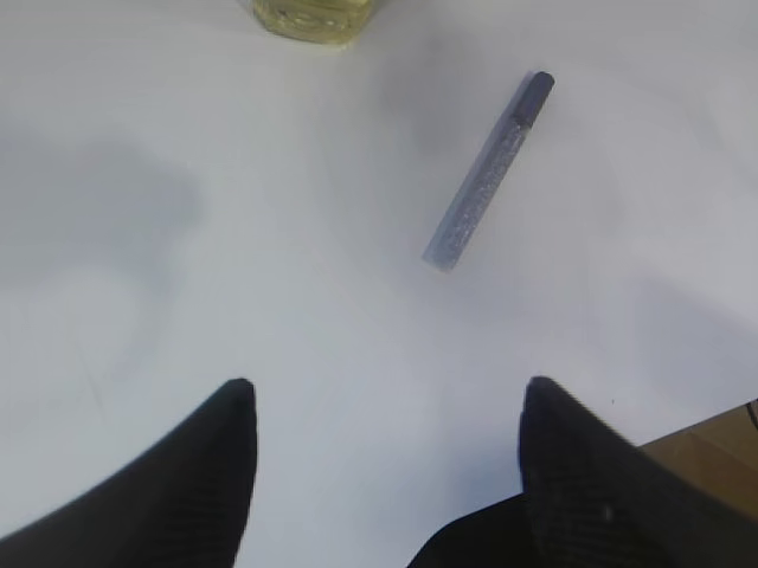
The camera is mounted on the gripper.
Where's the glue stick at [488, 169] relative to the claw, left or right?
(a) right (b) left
(a) right
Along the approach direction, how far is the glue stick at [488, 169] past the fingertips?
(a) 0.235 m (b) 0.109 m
(a) 0.235 m
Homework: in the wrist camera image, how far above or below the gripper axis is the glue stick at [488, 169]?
0.003 m up
